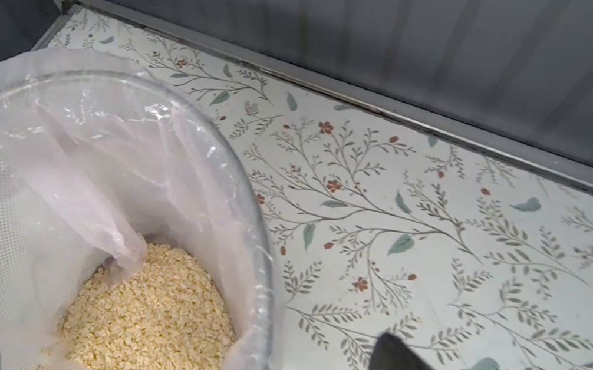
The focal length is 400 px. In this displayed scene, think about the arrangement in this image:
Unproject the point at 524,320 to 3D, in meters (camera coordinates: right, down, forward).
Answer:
(0.203, 0.114, 0.467)

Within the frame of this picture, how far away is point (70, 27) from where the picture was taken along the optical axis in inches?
23.82

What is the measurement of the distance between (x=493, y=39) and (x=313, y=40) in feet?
0.641

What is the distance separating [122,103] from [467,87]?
0.406 metres

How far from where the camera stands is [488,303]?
47.1 cm

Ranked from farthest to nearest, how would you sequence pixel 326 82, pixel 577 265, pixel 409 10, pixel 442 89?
pixel 326 82 → pixel 442 89 → pixel 577 265 → pixel 409 10

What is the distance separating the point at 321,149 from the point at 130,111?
1.089 feet

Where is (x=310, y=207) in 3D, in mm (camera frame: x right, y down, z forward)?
(11, 23, 503)

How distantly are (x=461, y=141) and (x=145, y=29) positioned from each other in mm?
486

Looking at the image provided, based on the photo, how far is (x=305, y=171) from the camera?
520 millimetres

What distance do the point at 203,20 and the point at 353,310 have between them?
0.432 meters

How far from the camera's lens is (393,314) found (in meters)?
0.463

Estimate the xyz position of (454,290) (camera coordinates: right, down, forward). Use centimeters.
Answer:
(14.8, 9.5, 47.4)

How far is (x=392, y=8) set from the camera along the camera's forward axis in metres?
0.440

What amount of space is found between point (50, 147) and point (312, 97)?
385 millimetres

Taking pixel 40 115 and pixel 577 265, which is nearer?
pixel 40 115

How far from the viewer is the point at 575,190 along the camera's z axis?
51.6 cm

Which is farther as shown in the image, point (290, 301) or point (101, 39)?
point (101, 39)

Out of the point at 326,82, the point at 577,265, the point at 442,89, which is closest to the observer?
the point at 577,265

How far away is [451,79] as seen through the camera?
0.502 meters

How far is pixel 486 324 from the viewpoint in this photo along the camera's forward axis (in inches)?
18.26

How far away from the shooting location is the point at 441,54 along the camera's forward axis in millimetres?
474

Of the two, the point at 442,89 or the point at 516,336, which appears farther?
the point at 442,89
